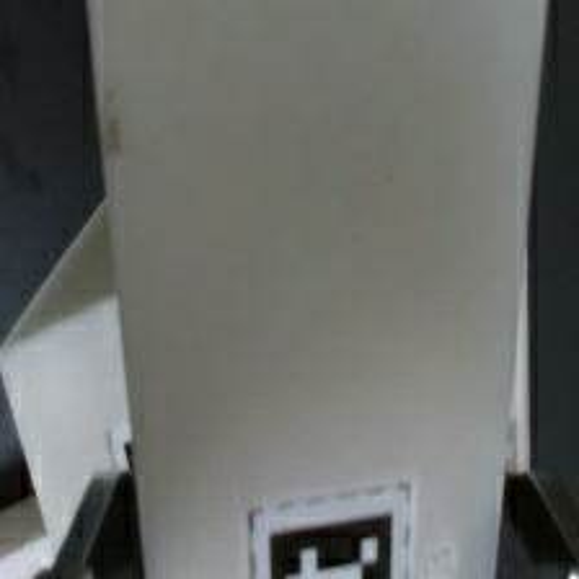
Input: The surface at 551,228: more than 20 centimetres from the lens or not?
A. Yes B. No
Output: A.
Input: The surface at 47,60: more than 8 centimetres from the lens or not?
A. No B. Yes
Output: B.
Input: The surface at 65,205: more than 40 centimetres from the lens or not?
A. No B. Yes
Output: A.
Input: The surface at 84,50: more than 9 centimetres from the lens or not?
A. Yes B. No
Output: A.
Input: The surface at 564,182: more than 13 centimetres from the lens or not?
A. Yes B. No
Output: A.
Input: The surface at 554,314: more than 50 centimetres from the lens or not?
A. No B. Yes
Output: A.
